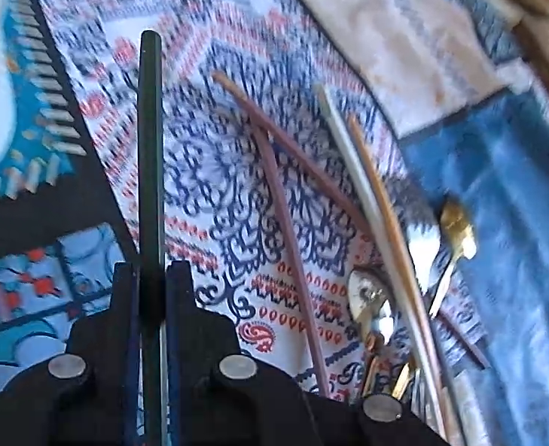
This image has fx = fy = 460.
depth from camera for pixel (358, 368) 223 millimeters
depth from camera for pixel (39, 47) 213 millimeters
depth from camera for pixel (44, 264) 183 millimeters
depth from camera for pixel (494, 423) 244 millimeters
